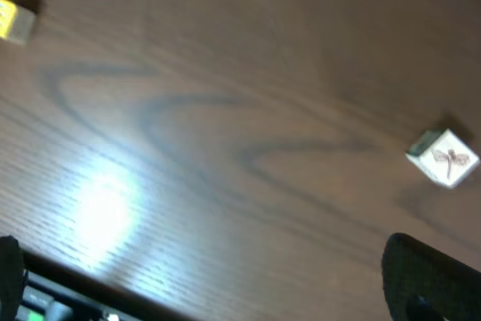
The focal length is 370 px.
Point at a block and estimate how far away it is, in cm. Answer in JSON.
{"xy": [440, 153], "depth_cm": 27.0}
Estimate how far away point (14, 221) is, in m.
0.351
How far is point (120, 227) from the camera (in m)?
0.337
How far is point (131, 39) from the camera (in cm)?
32.9
